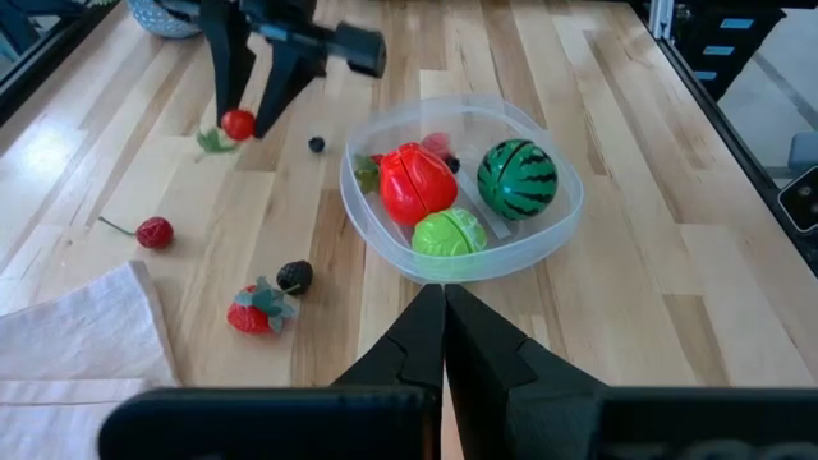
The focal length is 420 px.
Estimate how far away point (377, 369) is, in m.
0.062
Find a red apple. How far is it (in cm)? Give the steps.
Location: (412, 180)
Edge pixels: (381, 198), (446, 165)
Size in the image = √((446 - 381)² + (198 - 165)²) = 73 px
Real size ≈ 5.5 cm
Depth = focal length · real size / size in the image = 420 · 5.5 / 73 = 31.6 cm
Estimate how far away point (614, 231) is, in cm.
35.0
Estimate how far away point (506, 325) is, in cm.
8.0
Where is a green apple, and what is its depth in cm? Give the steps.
Location: (449, 235)
Edge pixels: (414, 231), (485, 231)
Size in the image = 485 - 414 = 71 px
Real size ≈ 5.0 cm
Depth = focal length · real size / size in the image = 420 · 5.0 / 71 = 29.6 cm
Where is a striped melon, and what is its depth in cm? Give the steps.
Location: (518, 178)
Edge pixels: (488, 151), (544, 207)
Size in the image = √((544 - 488)² + (207 - 151)²) = 79 px
Real size ≈ 6.1 cm
Depth = focal length · real size / size in the image = 420 · 6.1 / 79 = 32.4 cm
